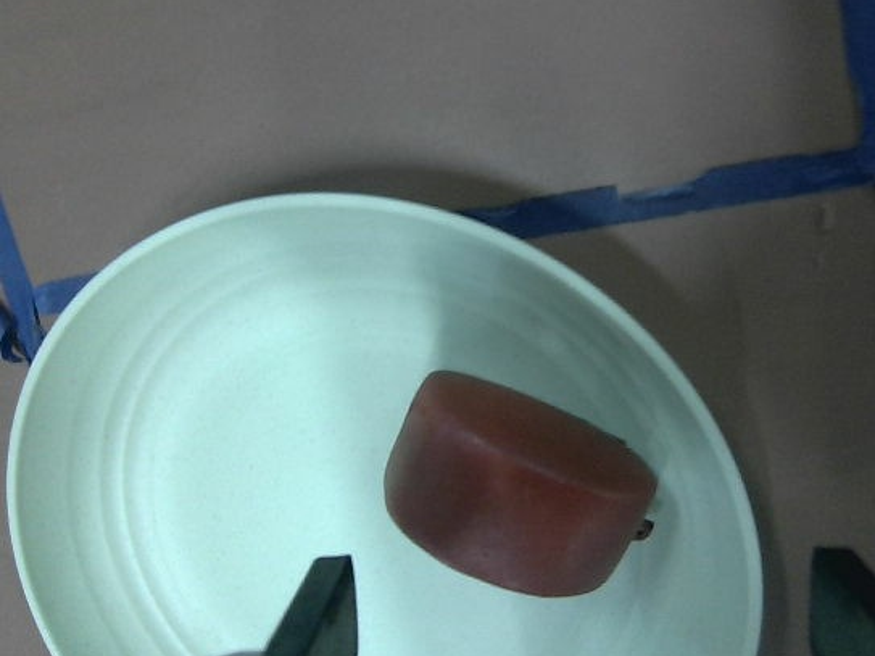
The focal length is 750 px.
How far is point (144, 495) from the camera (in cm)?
22.2
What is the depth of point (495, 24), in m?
0.179
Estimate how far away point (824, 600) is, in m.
0.139
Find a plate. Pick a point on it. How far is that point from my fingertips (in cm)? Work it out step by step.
Where the fingertips would meet: pixel (577, 573), depth ≈ 16.0 cm
Plate: pixel (216, 395), depth ≈ 21.4 cm
Ahead = object depth - fingertip depth = 21.4 - 16.0 = 5.4 cm
Right of the fingertips ≈ -10.0 cm
Down from the fingertips ≈ -3.1 cm
Straight-line distance = sqrt(ahead^2 + right^2 + down^2) = sqrt(5.4^2 + (-10.0)^2 + (-3.1)^2) = 11.8 cm
